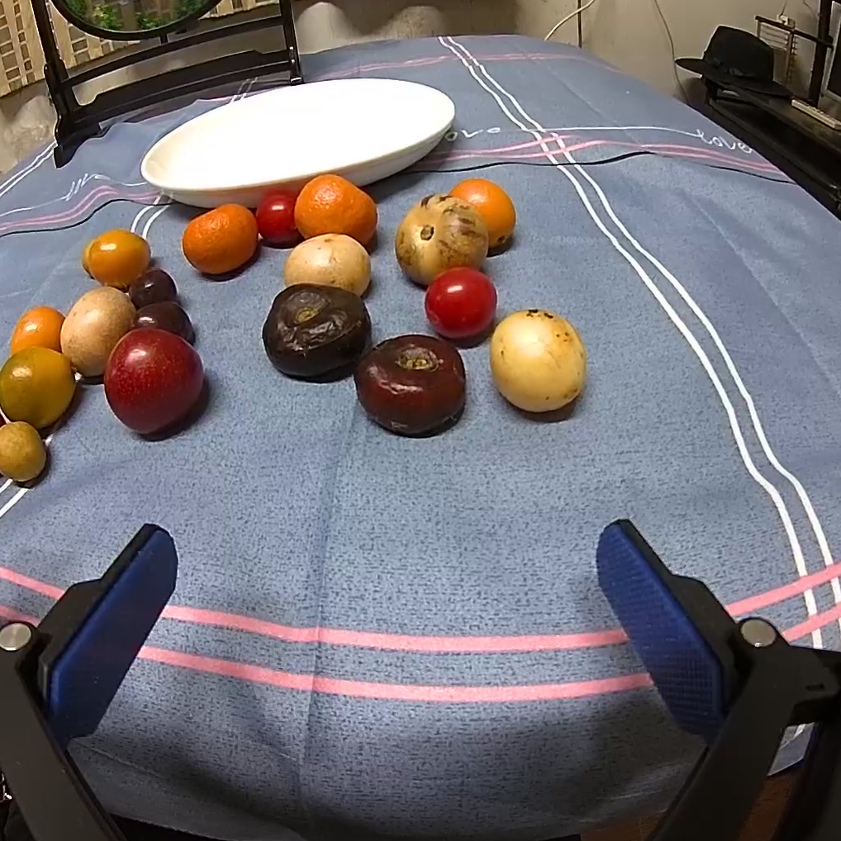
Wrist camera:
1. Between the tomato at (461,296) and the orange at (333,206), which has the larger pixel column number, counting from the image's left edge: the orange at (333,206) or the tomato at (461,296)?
the tomato
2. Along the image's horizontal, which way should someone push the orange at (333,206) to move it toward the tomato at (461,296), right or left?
right
